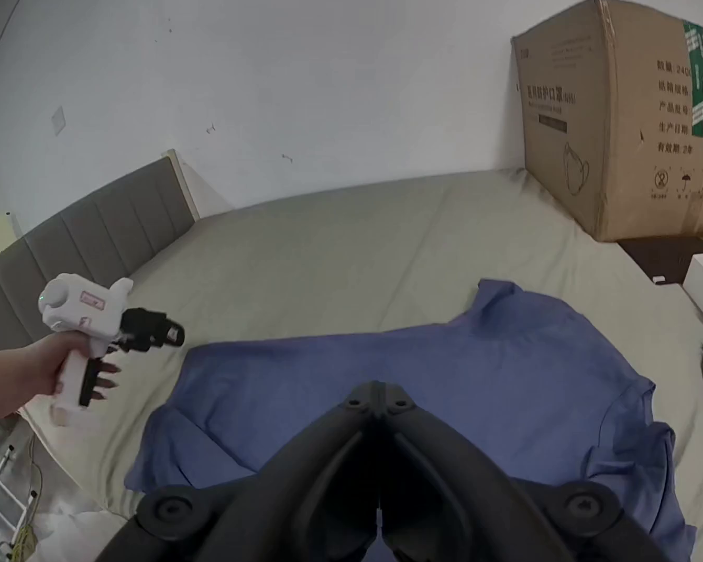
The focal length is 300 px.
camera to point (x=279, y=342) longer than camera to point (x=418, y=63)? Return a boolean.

False

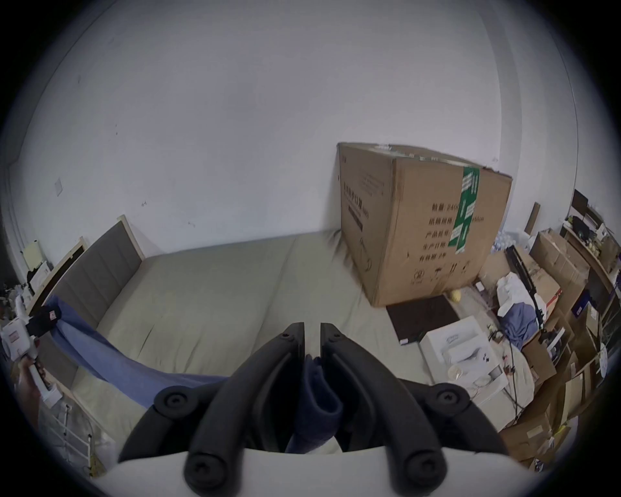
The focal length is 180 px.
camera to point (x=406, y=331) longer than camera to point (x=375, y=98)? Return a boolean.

False

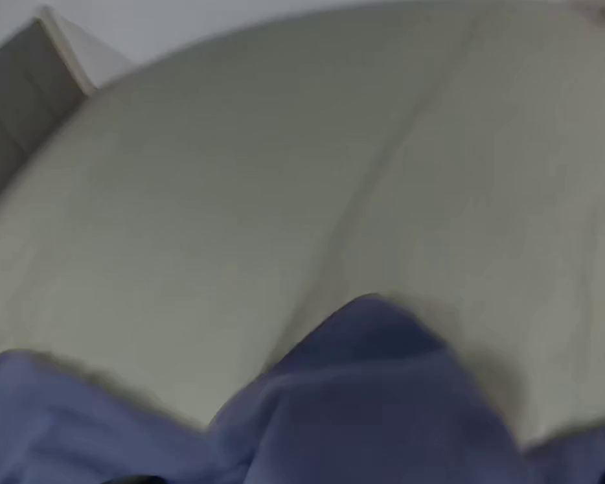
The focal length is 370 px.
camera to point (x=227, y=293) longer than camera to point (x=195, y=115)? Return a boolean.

False

